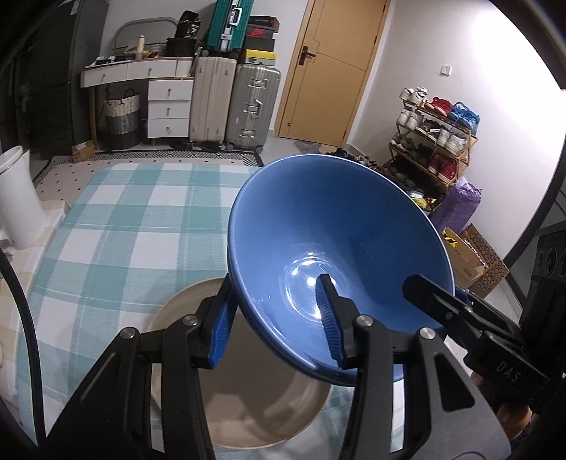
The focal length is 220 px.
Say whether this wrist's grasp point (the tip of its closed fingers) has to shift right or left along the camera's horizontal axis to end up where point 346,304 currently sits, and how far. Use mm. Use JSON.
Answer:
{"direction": "right", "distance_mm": 32}

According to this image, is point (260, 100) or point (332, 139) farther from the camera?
point (332, 139)

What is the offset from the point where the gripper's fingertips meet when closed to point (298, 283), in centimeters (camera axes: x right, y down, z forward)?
(2.1, 2.0, 5.2)

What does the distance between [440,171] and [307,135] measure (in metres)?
1.986

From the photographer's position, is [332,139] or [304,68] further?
[332,139]

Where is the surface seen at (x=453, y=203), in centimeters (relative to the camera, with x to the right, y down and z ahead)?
(142.6, -13.5, 129.3)

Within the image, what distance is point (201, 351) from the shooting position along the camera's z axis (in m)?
0.064

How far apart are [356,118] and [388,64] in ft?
3.509

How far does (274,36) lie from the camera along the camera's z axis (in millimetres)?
1937

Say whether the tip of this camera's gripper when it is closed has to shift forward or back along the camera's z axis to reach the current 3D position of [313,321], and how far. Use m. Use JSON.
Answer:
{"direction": "forward", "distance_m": 0.029}

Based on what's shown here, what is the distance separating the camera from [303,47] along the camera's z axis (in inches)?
82.83

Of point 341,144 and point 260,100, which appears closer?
point 260,100

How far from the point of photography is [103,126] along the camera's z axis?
5.604ft

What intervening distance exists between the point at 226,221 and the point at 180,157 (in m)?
1.706

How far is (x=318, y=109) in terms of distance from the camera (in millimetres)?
2743

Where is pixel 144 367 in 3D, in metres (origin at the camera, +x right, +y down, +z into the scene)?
(-0.051, 0.056, 0.058)

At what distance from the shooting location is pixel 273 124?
276.0 cm

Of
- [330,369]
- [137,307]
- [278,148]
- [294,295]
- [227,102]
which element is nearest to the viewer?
[330,369]

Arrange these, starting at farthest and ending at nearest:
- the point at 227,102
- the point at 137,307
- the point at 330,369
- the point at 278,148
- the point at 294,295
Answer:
the point at 278,148, the point at 227,102, the point at 137,307, the point at 294,295, the point at 330,369

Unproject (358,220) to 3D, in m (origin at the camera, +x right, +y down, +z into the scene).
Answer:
(0.085, 0.000, 0.210)

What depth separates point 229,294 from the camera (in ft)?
0.331

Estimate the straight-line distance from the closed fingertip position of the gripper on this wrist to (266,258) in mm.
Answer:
35

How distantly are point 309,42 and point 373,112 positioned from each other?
137.9 cm

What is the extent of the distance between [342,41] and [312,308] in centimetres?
329.9

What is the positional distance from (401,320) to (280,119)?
296.3cm

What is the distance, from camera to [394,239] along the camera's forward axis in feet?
0.649

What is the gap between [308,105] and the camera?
267.2 centimetres
